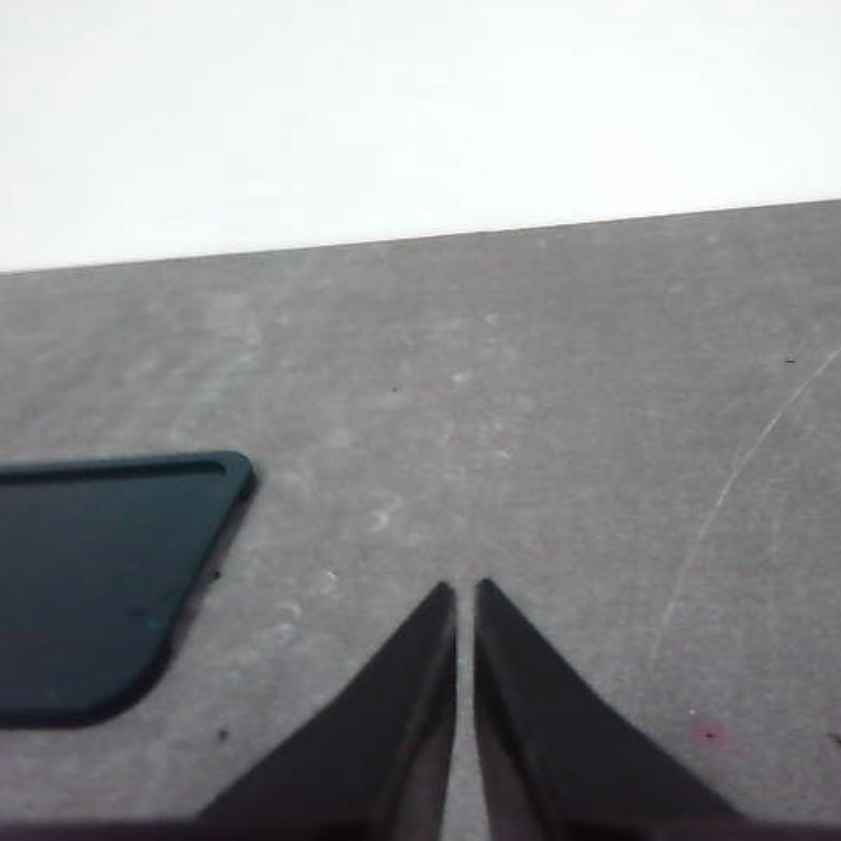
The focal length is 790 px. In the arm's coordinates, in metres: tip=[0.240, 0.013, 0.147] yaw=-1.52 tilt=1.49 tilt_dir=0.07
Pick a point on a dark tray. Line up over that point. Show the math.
Dark tray: at (34, 589)
Going straight down, the gripper lands: below the image
Error right in the image ≈ -0.202 m
Error up in the image ≈ 0.174 m
Image right, in the arm's axes = (cos(yaw), sin(yaw)) = (cos(-1.52), sin(-1.52)) = (0.051, -0.999)
Image up, in the arm's axes = (-sin(yaw), cos(yaw)) = (0.999, 0.051)
Move = error right × image right + error up × image up = -0.202 × (0.051, -0.999) + 0.174 × (0.999, 0.051) = (0.164, 0.211) m
New position = tip + move = (0.240, 0.013) + (0.164, 0.211) = (0.404, 0.224) m
Distance to move = √(0.164² + 0.211²) = 0.267 m
Lined up already (within 0.02 m)? 0.267 ≥ 0.02, so no
